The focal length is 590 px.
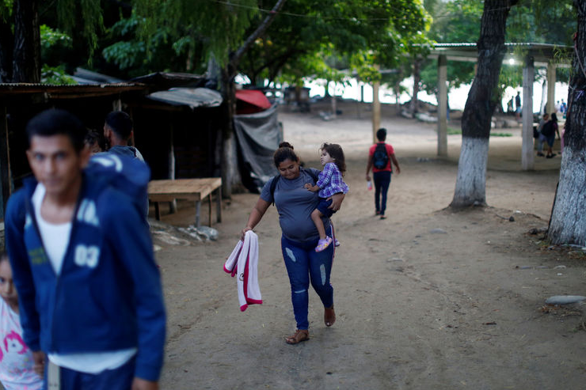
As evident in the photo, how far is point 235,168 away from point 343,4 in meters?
6.13

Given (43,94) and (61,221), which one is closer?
(61,221)

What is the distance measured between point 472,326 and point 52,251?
454 cm

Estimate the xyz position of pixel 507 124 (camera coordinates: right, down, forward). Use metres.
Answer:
(14.89, -4.90, 41.31)

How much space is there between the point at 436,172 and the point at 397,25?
16.6ft

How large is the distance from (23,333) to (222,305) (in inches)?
171

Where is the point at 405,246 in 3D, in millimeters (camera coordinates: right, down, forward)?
(1909, 871, 10053)

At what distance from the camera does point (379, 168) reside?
11.8 metres

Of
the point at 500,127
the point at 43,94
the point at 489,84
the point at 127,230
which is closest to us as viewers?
the point at 127,230

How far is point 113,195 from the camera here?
6.73 ft

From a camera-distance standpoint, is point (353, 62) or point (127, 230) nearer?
point (127, 230)

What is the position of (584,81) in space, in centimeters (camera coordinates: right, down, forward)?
(406, -159, 828)

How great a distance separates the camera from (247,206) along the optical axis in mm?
14806

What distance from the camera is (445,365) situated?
473cm

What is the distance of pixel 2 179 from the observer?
28.4 feet

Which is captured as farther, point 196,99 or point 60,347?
point 196,99

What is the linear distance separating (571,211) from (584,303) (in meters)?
3.02

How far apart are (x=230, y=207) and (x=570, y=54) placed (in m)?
8.31

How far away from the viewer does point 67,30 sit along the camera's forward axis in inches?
381

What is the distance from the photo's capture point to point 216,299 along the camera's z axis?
6.97 meters

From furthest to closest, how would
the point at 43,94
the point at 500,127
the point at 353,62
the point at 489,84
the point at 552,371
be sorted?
1. the point at 500,127
2. the point at 353,62
3. the point at 489,84
4. the point at 43,94
5. the point at 552,371

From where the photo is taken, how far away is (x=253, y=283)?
206 inches

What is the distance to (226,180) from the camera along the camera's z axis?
15.5 metres
